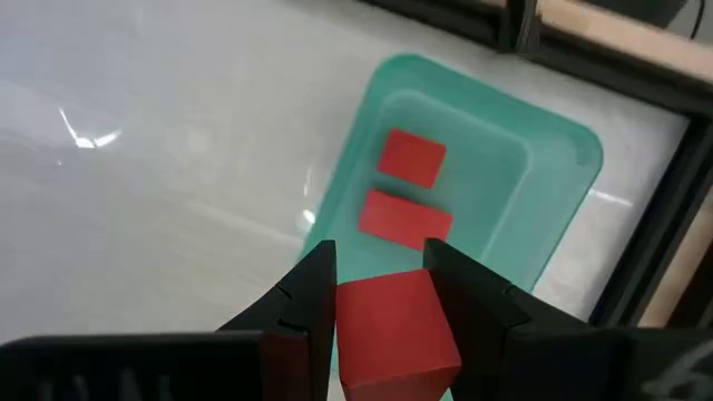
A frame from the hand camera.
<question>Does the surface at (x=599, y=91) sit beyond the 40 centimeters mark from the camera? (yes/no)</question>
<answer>no</answer>
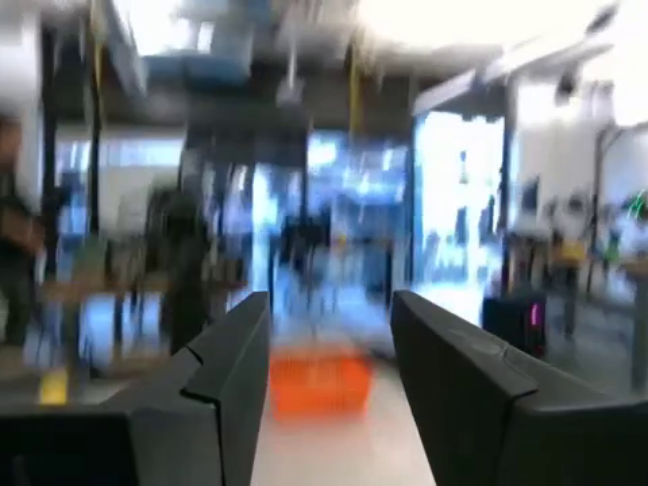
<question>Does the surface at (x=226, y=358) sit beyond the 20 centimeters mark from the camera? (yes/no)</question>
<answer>no</answer>
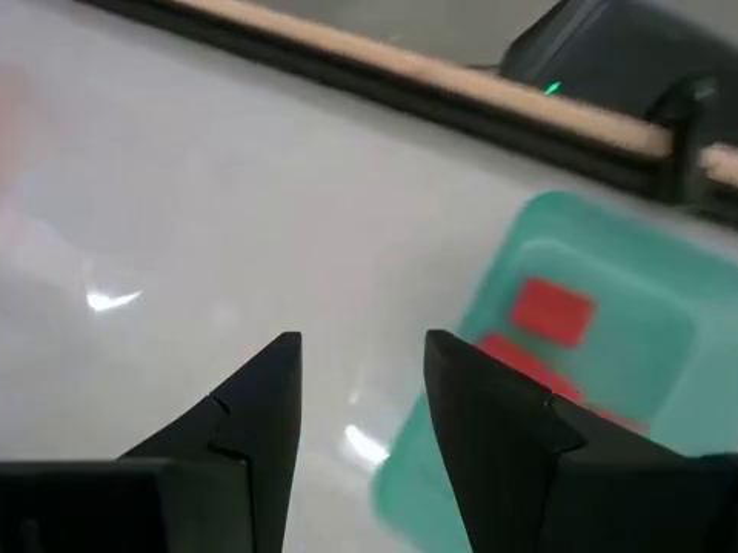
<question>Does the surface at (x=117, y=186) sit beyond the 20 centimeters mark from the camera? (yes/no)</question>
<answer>yes</answer>
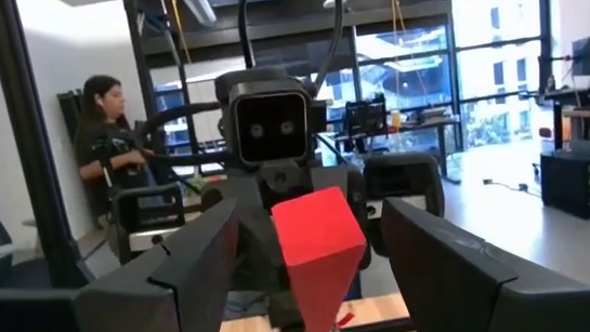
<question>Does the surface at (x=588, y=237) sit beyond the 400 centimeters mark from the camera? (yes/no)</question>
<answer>no</answer>
